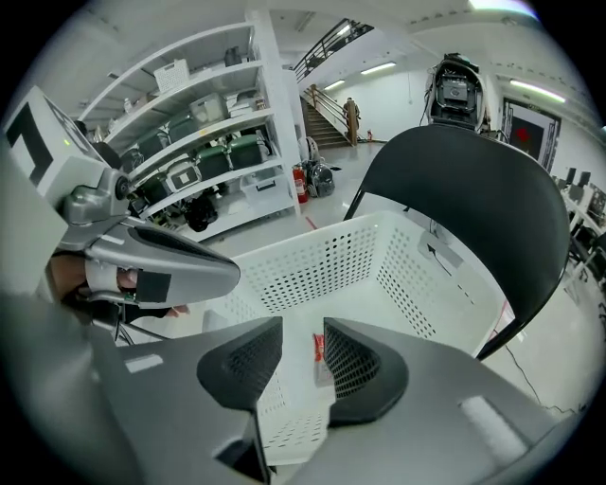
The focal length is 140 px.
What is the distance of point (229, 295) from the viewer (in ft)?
0.68

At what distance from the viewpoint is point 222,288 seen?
9.8 centimetres

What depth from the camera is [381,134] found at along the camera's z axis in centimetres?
335.4

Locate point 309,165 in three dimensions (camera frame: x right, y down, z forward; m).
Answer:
(0.069, -1.015, 1.625)

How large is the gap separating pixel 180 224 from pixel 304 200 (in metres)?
1.68

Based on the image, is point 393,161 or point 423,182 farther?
point 393,161

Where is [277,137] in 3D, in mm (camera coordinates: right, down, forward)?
(-270, -1156, 1281)

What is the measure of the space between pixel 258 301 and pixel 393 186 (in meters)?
0.39

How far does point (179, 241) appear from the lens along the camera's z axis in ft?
0.30

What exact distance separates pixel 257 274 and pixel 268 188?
3.578 feet

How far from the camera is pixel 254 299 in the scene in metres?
0.28

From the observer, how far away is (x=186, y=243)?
0.09m

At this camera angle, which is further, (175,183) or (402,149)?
(175,183)

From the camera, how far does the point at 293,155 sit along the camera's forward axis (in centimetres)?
144.7

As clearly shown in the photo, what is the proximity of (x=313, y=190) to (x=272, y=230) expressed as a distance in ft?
2.43

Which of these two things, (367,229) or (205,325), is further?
(367,229)

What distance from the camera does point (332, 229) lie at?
0.24 metres
